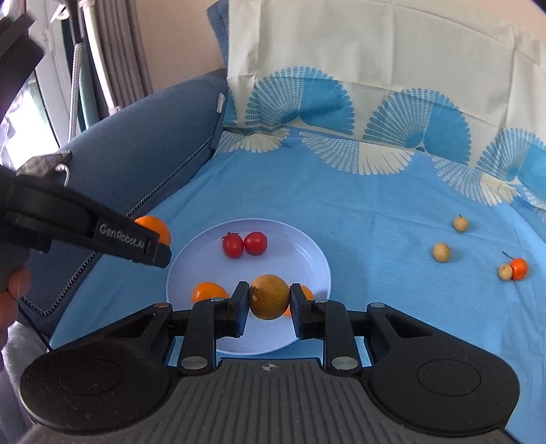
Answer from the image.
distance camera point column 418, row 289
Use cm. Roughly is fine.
Around 29 cm.
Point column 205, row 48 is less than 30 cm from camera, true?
no
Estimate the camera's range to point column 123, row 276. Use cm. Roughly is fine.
The camera is 31 cm from point column 123, row 276.
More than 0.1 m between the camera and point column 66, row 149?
yes
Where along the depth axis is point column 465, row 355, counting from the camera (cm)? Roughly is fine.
I'd say 5 cm.
